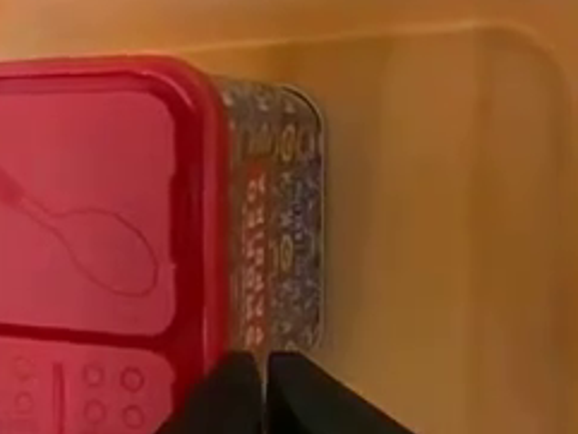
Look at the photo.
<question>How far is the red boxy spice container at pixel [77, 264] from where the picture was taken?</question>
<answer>The camera is 4.3 inches from the red boxy spice container at pixel [77, 264].</answer>
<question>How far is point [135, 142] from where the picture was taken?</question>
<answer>The camera is 4.2 inches from point [135, 142].</answer>
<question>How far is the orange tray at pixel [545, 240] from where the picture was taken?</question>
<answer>The camera is 6.9 inches from the orange tray at pixel [545, 240].</answer>
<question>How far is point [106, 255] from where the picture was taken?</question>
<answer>The camera is 4.3 inches from point [106, 255].</answer>
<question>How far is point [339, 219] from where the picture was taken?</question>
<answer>The camera is 7.3 inches from point [339, 219].</answer>
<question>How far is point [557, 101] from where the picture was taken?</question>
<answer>The camera is 6.8 inches from point [557, 101].</answer>
